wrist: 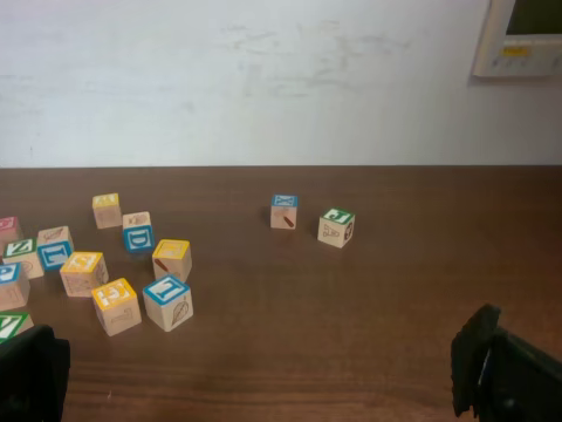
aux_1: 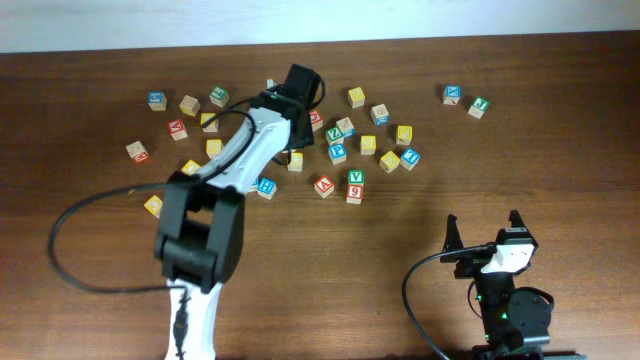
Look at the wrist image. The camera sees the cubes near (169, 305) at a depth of 30 cm.
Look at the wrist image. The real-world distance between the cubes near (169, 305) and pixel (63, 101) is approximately 43 cm.
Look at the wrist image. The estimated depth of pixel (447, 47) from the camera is 57 cm.
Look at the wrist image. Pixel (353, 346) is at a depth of 32 cm.
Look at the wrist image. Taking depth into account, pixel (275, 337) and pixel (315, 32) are 42 cm apart.
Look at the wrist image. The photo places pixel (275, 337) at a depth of 32 cm.
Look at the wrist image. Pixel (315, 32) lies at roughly 54 cm from the camera.
